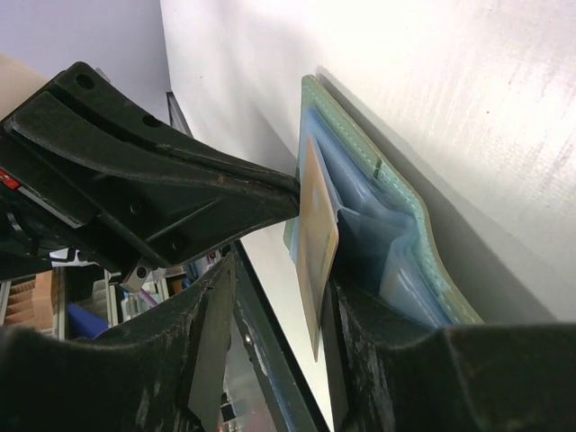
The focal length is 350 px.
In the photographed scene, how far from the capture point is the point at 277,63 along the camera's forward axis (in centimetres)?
17.6

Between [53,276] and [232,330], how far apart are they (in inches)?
95.68

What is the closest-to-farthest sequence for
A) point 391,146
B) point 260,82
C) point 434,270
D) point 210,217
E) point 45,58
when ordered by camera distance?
point 434,270
point 391,146
point 210,217
point 260,82
point 45,58

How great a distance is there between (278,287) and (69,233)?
0.137 metres

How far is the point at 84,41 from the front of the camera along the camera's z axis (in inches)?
21.43

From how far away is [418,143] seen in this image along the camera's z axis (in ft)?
0.324

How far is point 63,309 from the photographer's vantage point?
223.7 centimetres

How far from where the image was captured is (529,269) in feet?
0.249

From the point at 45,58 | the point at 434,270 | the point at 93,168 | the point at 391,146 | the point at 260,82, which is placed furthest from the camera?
the point at 45,58

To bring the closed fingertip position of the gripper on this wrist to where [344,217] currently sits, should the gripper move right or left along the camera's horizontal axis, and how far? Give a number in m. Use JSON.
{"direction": "right", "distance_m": 0.024}

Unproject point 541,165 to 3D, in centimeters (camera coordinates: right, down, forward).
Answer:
(5.0, -1.0, 6.9)

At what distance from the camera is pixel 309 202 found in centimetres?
14.5

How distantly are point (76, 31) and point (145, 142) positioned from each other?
0.515 meters

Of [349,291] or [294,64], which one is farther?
[294,64]

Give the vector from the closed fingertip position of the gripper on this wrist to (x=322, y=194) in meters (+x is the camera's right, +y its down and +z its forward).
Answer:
(0.018, -0.028, -0.023)

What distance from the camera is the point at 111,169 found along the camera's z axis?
0.149 m

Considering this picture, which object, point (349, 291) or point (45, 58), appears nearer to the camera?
point (349, 291)

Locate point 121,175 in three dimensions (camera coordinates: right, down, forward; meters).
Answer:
(-0.072, -0.018, 0.150)

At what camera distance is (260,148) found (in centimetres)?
22.6

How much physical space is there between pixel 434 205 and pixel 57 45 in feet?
2.114

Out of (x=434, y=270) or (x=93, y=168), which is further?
(x=93, y=168)

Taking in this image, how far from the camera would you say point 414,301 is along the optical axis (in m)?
0.087

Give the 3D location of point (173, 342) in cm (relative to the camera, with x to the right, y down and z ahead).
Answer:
(-2.4, 2.6, 7.3)

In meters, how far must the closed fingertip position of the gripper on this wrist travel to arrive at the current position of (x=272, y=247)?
0.099

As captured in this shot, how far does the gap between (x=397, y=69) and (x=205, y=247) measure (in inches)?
5.01

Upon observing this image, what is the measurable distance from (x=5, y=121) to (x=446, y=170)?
0.162 metres

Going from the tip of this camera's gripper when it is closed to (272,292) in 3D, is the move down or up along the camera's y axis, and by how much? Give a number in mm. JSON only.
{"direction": "down", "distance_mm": 38}
